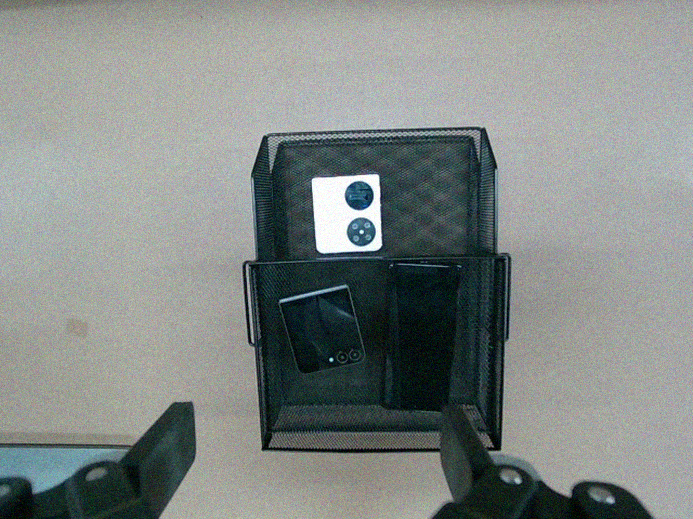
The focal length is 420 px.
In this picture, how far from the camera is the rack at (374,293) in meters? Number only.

0.432

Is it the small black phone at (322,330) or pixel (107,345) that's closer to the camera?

small black phone at (322,330)

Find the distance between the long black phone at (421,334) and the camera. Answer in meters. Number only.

0.436

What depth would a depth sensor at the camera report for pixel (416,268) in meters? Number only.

0.418

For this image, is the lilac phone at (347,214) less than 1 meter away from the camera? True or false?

True.

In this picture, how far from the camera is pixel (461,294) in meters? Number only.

0.547

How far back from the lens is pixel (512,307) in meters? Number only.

0.552

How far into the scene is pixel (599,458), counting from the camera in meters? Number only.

0.576

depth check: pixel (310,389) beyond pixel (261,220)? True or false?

True.

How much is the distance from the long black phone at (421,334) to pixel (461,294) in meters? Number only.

0.136

